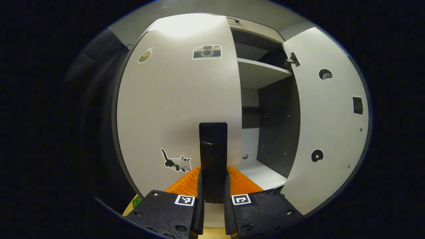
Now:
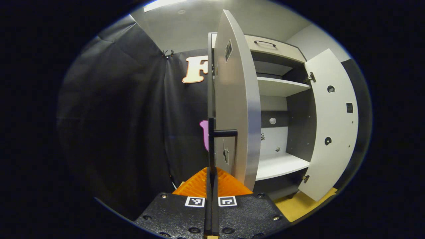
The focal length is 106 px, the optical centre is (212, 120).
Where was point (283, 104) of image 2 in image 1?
[254, 98]
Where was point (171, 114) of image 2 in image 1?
hidden
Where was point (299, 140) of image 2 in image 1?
[273, 147]
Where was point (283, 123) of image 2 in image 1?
[253, 124]
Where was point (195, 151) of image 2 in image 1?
hidden
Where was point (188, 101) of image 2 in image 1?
hidden
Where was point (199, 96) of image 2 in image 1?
hidden
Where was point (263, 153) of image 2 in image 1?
hidden
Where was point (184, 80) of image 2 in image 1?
hidden
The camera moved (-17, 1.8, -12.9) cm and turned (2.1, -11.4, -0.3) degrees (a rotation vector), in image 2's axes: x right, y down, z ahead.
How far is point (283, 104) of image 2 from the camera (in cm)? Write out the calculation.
In image 1: (254, 98)
Lens distortion: too large to triangulate
Depth ≈ 58.6 cm
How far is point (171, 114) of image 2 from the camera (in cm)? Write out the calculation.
In image 1: hidden, so can't triangulate
Depth ≈ 78.9 cm
